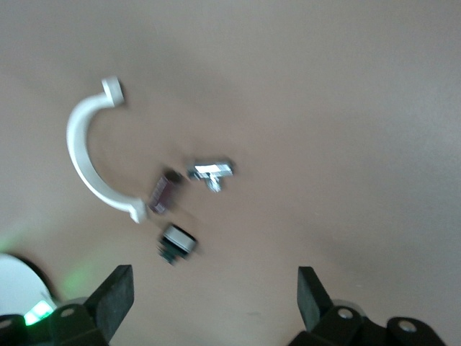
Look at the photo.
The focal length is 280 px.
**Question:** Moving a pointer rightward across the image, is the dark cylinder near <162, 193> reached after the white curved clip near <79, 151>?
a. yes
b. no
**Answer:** a

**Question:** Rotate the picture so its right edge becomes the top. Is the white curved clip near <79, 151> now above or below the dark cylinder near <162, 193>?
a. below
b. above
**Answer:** a

